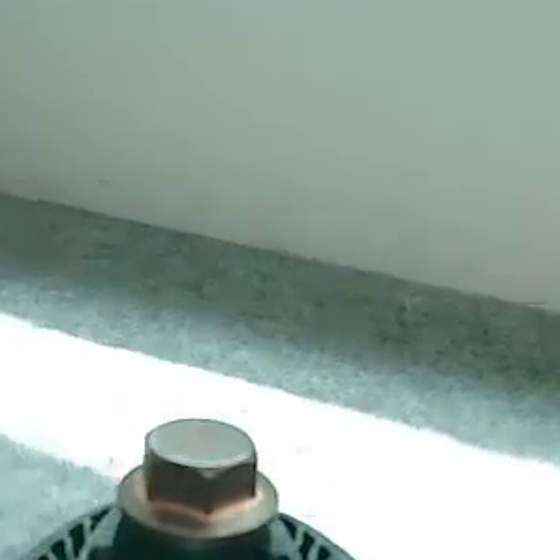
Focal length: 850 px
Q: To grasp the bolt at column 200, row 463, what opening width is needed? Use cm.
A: Something like 1.5 cm.
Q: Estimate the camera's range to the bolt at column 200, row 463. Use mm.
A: I'd say 110 mm.
